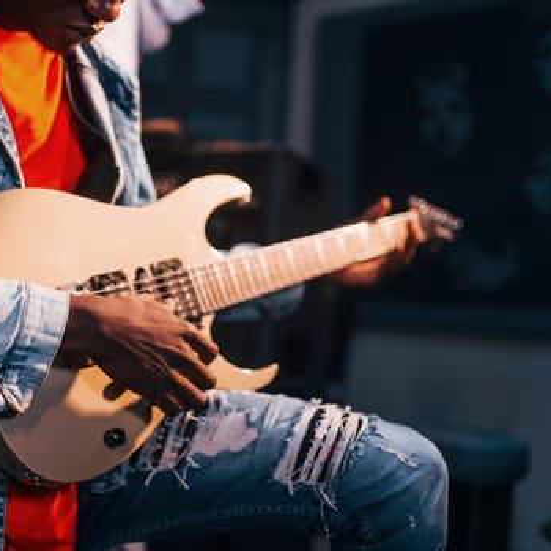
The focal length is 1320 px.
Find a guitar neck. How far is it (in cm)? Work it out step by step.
Location: (295, 262)
Edges: (194, 292), (417, 221)
Span in the image = √((417 - 194)² + (292 - 221)²) = 234 px
True span ≈ 30.4 cm
Distance from the camera = focal length · true span / span in the image = 1320 · 30.4 / 234 = 171.5 cm
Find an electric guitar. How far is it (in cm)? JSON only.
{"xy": [137, 265], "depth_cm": 154.3}
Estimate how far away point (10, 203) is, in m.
1.474
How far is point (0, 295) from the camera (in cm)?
137.1
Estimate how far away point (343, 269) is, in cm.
181.6
